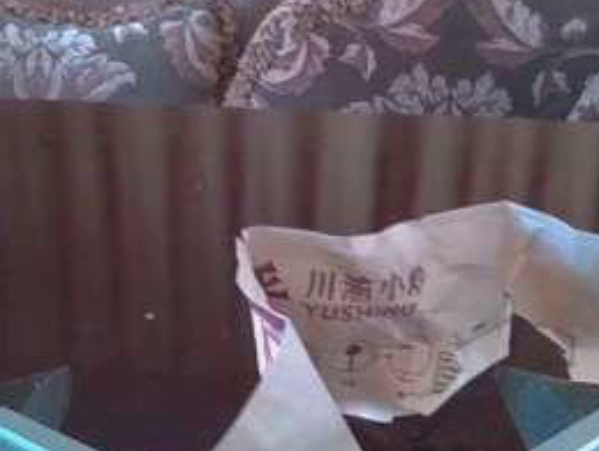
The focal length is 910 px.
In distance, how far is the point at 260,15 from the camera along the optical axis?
1580 millimetres

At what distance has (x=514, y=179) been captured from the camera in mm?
454

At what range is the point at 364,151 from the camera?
1.570ft

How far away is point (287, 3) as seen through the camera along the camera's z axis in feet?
4.728

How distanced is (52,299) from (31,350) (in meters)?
0.033

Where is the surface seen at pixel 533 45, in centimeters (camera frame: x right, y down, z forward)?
(35.1, -27.4, 137.8)

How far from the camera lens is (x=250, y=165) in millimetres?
455

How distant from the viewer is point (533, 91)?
1.389 m

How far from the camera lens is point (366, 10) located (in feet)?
4.599

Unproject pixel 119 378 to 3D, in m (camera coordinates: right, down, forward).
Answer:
(-0.059, 0.049, 0.294)

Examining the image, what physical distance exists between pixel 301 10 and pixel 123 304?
45.04 inches

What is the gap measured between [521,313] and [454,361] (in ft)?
0.101

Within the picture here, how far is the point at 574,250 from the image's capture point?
27.6cm

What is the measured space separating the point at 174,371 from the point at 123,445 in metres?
0.039

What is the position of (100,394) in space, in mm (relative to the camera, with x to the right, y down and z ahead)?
(-63, 53, 286)

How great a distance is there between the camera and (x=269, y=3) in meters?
1.587

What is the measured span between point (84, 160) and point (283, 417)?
272 millimetres
